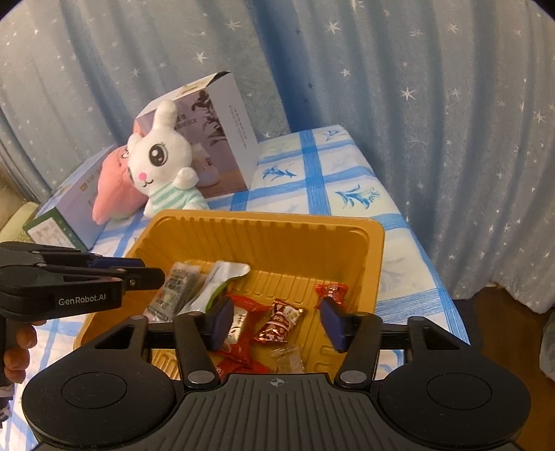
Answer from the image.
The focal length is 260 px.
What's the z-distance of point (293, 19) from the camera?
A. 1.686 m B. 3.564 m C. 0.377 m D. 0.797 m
C

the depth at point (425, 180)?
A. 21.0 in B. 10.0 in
A

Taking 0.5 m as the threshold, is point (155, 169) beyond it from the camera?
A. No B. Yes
A

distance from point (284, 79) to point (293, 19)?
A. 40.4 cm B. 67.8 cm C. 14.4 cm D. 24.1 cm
C

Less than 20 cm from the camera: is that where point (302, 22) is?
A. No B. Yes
A

